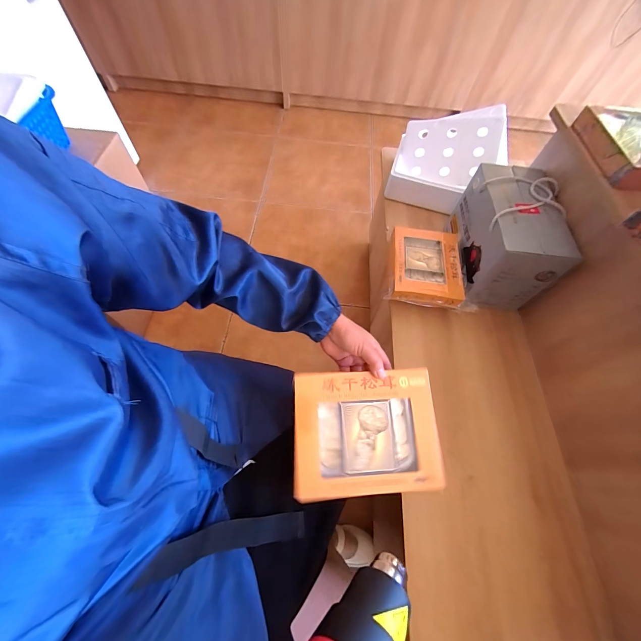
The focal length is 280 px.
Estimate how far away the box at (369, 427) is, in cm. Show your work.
Opposite edges: (294, 440), (440, 441)
Physical size: about 20.2 cm
Apparent size = sqrt((440 - 294)^2 + (441 - 440)^2) = 146 px
Depth = focal length * physical size / apparent size = 280 * 20.2 / 146 = 38.7 cm
